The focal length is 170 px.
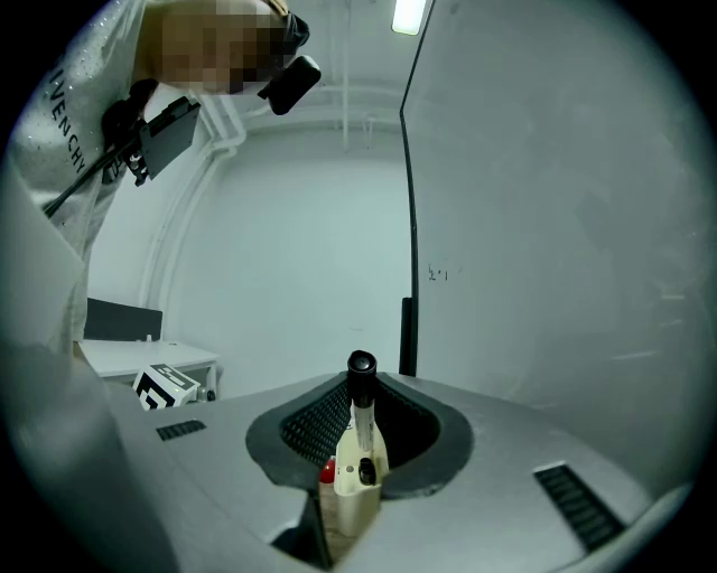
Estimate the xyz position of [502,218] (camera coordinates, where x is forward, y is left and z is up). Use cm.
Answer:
(10.3, -11.0, 5.1)

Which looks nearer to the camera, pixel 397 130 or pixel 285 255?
pixel 285 255

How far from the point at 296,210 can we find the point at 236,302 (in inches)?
39.95

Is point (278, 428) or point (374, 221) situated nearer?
point (278, 428)

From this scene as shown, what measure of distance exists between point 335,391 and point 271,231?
1.691 meters

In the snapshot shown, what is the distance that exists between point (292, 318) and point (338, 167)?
1.615m

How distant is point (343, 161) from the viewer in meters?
1.639

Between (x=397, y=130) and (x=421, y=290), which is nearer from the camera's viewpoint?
(x=421, y=290)

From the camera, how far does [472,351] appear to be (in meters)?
0.125

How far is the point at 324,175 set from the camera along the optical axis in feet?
5.231

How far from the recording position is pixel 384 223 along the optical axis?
1.485m

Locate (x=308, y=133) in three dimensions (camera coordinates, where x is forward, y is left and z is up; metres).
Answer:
(1.751, 0.667, 2.011)

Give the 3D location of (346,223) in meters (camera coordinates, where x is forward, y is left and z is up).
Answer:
(1.477, 0.112, 0.564)

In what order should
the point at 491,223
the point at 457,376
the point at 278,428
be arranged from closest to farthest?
the point at 278,428 → the point at 491,223 → the point at 457,376

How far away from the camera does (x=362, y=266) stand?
4.592 feet

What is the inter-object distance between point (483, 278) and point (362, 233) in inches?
55.70

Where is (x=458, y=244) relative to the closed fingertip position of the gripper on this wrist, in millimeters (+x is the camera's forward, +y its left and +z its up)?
(52, -110, 96)

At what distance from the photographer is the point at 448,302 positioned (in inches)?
6.69

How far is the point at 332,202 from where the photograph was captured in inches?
59.98

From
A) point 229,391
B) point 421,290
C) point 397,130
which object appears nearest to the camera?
point 421,290

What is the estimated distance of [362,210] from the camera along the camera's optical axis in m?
1.506

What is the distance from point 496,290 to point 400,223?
4.991 feet

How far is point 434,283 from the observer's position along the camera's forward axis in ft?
0.675

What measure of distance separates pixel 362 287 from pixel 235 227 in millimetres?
1425

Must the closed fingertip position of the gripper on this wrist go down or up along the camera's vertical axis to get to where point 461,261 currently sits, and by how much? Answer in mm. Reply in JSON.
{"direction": "up", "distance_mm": 77}

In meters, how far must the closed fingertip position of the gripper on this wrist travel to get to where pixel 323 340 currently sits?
1.268

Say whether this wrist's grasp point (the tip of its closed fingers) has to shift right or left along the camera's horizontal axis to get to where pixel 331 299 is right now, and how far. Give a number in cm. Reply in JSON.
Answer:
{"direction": "left", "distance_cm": 21.8}
